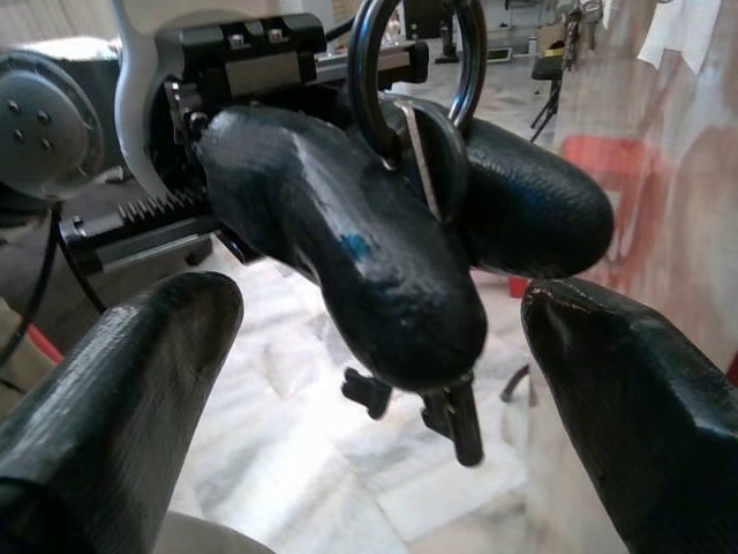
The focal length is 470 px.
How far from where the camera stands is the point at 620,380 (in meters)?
0.07

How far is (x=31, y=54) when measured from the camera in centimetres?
17.4

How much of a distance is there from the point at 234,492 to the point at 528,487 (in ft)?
1.94

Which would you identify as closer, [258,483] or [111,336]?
[111,336]

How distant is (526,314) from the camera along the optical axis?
0.10 metres

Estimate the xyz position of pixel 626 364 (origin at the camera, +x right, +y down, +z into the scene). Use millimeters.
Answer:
(38, 14, 68)

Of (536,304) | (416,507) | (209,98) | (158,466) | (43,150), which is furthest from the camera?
(416,507)

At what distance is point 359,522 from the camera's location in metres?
0.88

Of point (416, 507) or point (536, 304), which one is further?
point (416, 507)

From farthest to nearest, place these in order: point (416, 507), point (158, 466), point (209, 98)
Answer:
point (416, 507), point (209, 98), point (158, 466)

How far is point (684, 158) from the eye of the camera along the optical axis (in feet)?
0.59

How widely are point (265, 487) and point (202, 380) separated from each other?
3.239ft

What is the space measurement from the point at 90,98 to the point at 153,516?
0.17 meters

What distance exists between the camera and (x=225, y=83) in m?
0.12

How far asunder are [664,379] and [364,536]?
938mm

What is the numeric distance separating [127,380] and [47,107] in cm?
16.4

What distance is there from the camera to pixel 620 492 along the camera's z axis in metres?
0.07

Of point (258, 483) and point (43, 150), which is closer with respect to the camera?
point (43, 150)

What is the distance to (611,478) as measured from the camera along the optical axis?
71 mm

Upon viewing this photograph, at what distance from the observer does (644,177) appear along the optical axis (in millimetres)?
268

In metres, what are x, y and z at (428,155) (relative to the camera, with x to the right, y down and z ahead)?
(0.010, -0.019, 0.076)

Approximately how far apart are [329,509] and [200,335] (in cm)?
94.3

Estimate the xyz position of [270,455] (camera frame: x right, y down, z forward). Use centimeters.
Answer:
(-21.2, 40.1, 100.8)
